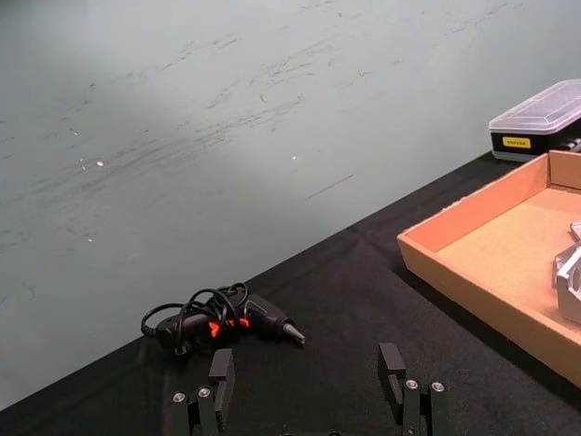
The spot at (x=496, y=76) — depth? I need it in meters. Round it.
about 0.80 meters
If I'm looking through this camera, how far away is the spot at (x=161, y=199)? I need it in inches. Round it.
about 26 inches
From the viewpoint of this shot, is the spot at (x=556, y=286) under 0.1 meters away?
nope
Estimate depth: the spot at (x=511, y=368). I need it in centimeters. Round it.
about 24 centimeters
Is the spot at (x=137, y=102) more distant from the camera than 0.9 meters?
nope
